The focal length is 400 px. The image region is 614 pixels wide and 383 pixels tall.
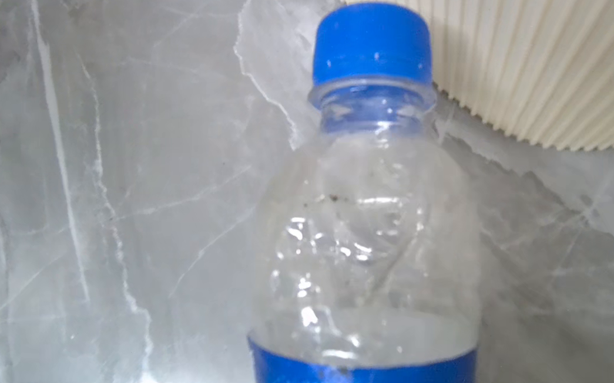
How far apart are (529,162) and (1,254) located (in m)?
0.22

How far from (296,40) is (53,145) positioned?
11.7 centimetres

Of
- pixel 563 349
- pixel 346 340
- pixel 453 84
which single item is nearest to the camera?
pixel 346 340

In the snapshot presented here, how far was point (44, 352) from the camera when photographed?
16.7 cm

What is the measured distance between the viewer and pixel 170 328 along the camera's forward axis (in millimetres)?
155

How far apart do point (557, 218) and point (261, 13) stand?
0.14 meters

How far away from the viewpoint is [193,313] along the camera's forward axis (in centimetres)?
15.4

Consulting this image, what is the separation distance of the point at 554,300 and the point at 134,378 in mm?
152

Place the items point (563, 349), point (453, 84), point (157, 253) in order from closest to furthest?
point (563, 349) → point (453, 84) → point (157, 253)

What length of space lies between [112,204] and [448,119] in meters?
0.14

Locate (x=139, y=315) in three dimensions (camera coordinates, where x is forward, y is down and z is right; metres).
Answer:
(0.160, 0.045, -0.062)

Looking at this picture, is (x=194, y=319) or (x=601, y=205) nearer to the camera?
(x=601, y=205)

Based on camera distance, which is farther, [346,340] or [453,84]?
[453,84]

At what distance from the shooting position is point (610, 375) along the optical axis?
11.1 centimetres

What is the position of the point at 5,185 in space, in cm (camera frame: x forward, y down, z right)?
(19.5, -0.2, -13.1)

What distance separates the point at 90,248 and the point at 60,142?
0.05 m

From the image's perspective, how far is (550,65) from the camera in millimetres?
94

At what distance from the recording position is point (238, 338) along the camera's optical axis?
0.15 metres

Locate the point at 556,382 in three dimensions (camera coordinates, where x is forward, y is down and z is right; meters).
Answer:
(0.114, 0.057, 0.080)

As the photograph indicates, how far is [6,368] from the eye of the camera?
0.17m

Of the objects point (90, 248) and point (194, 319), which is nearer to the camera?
point (194, 319)

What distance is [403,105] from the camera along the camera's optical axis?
0.285ft

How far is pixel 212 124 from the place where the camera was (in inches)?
6.86
